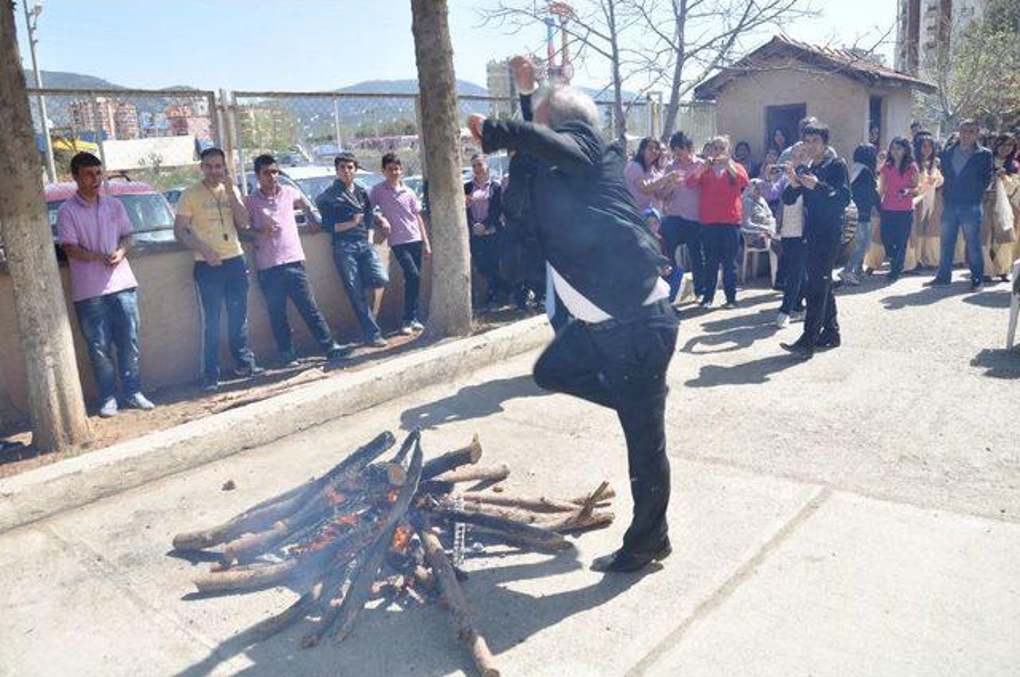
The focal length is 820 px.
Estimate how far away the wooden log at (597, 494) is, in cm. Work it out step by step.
Edge pixels: (574, 503), (610, 482)
True size ≈ 21.9 cm
Size in the image = √((610 - 574)² + (503 - 482)²) = 42 px
Distance from the camera = focal length · true size / size in the image = 820 · 21.9 / 42 = 427.6 cm
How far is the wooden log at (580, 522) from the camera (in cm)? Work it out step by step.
Edge pixels: (536, 524), (614, 520)
True size ≈ 38.9 cm
Size in the image = √((614 - 536)² + (524 - 520)²) = 78 px
Distance from the camera = focal length · true size / size in the image = 820 · 38.9 / 78 = 408.9 cm
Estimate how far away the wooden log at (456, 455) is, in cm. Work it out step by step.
Edge pixels: (421, 478), (481, 445)
True size ≈ 38.2 cm
Size in the image = √((481 - 421)² + (478 - 445)²) = 68 px
Distance from the camera = focal length · true size / size in the image = 820 · 38.2 / 68 = 460.6 cm
